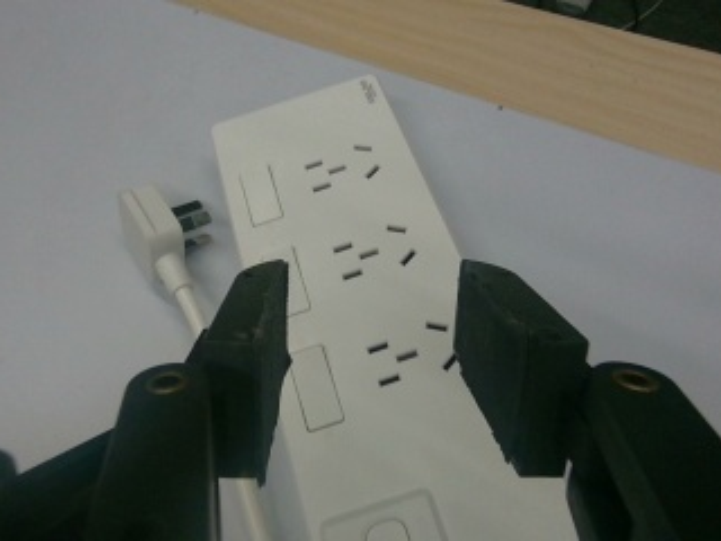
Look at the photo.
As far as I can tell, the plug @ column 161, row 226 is 20.0cm from the camera.
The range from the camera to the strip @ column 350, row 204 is 21.1cm.
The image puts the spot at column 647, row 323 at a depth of 20.3cm.
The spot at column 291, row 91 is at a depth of 27.1cm.
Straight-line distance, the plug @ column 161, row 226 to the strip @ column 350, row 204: 8.1cm.
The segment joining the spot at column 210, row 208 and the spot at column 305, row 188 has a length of 5.8cm.
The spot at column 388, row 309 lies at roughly 18.9cm from the camera.
